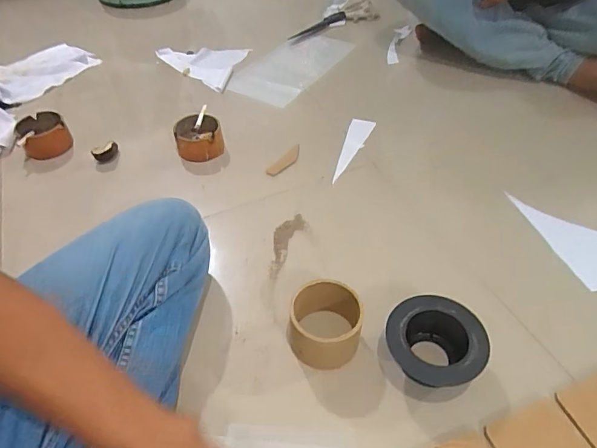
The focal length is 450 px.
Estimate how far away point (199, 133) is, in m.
0.79
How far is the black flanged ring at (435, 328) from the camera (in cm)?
51.5
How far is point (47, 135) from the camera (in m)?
0.81
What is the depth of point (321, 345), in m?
0.50
